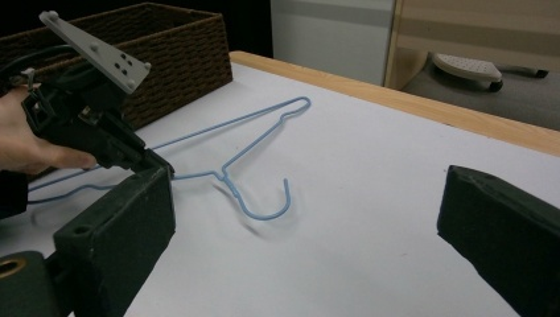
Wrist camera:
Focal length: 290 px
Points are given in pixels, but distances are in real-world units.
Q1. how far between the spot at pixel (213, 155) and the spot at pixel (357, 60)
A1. 132.0 cm

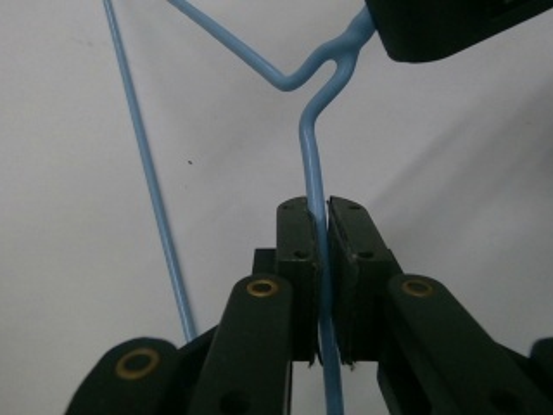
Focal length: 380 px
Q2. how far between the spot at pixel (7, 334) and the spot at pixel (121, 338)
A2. 5.7 cm

